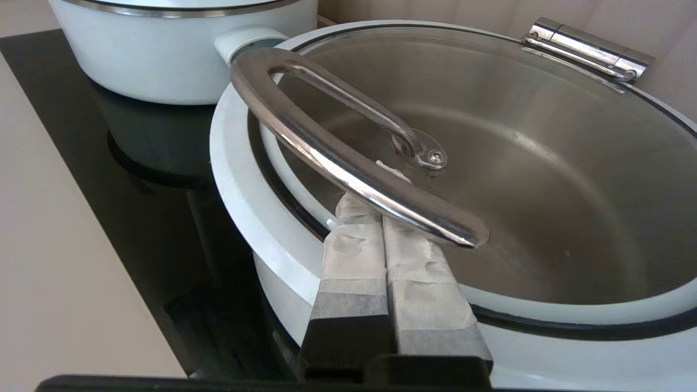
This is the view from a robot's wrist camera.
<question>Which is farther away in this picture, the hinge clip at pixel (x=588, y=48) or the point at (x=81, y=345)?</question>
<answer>It would be the hinge clip at pixel (x=588, y=48).</answer>
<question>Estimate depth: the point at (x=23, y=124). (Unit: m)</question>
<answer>It's roughly 0.37 meters from the lens.</answer>
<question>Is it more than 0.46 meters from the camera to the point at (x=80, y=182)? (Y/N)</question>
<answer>N</answer>
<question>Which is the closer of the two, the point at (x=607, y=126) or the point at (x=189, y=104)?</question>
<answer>The nearer one is the point at (x=607, y=126).</answer>
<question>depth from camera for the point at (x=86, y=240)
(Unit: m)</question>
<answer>I'd estimate 0.27 meters.</answer>
